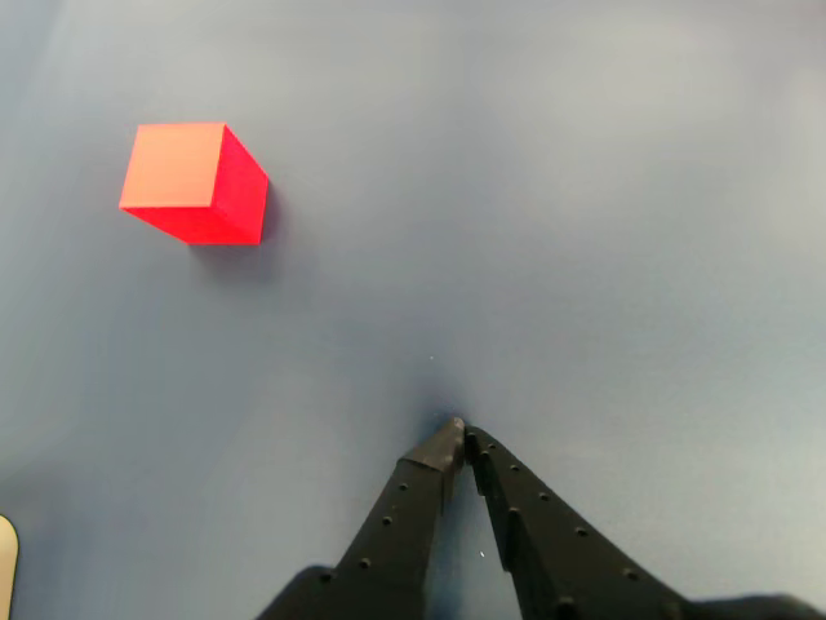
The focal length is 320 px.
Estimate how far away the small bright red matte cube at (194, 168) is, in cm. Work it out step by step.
Physical size ≈ 5.4 cm
Edge pixels: (192, 243), (196, 123)
Apparent size = √((196 - 192)² + (243 - 123)²) = 120 px
Distance = focal length × physical size / apparent size = 320 × 5.4 / 120 = 14.4 cm
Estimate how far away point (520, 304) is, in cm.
15.3
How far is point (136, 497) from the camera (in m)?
0.145
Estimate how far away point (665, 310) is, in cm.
14.8
